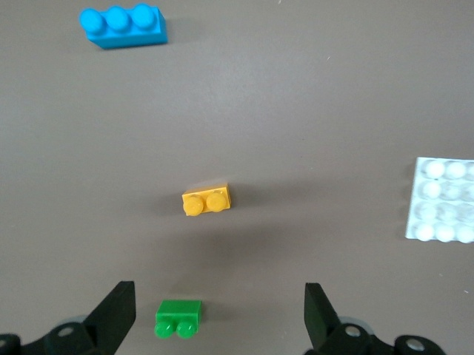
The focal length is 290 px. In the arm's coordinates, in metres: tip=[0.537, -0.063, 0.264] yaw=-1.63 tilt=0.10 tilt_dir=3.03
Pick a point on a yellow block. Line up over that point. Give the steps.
Yellow block: pixel (211, 199)
Going straight down, the gripper lands at: (233, 188)
Gap right in the image: about -0.029 m
Gap up in the image: about -0.004 m
Image right, in the arm's axes = (cos(yaw), sin(yaw)) = (cos(-1.63), sin(-1.63)) = (-0.059, -0.998)
Image up, in the arm's axes = (-sin(yaw), cos(yaw)) = (0.998, -0.059)
Move = gap right * image right + gap up * image up = -0.029 * (-0.059, -0.998) + (-0.004) * (0.998, -0.059) = (-0.002, 0.029) m
Target = tip + move = (0.537, -0.063) + (-0.002, 0.029) = (0.535, -0.034) m
Length of the move = sqrt((-0.002)^2 + 0.029^2) = 0.029 m
Lined up already (within 0.02 m)? 0.029 >= 0.02, so no
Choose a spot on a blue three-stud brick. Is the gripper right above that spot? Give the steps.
Blue three-stud brick: pixel (117, 27)
Going straight down, the gripper lands at: (233, 188)
Gap right in the image: about -0.137 m
Gap up in the image: about 0.215 m
Image right, in the arm's axes = (cos(yaw), sin(yaw)) = (cos(-1.63), sin(-1.63)) = (-0.059, -0.998)
Image up, in the arm's axes = (-sin(yaw), cos(yaw)) = (0.998, -0.059)
Move = gap right * image right + gap up * image up = -0.137 * (-0.059, -0.998) + 0.215 * (0.998, -0.059) = (0.223, 0.124) m
Target = tip + move = (0.537, -0.063) + (0.223, 0.124) = (0.760, 0.061) m
Length of the move = sqrt(0.223^2 + 0.124^2) = 0.255 m
Lined up (within 0.02 m)? 0.255 >= 0.02, so no
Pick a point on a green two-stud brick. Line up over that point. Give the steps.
Green two-stud brick: pixel (178, 316)
Going straight down, the gripper lands at: (233, 188)
Gap right in the image: about -0.085 m
Gap up in the image: about -0.186 m
Image right, in the arm's axes = (cos(yaw), sin(yaw)) = (cos(-1.63), sin(-1.63)) = (-0.059, -0.998)
Image up, in the arm's axes = (-sin(yaw), cos(yaw)) = (0.998, -0.059)
Move = gap right * image right + gap up * image up = -0.085 * (-0.059, -0.998) + (-0.186) * (0.998, -0.059) = (-0.181, 0.096) m
Target = tip + move = (0.537, -0.063) + (-0.181, 0.096) = (0.356, 0.033) m
Length of the move = sqrt((-0.181)^2 + 0.096^2) = 0.205 m
Lined up already (within 0.02 m)? 0.205 >= 0.02, so no
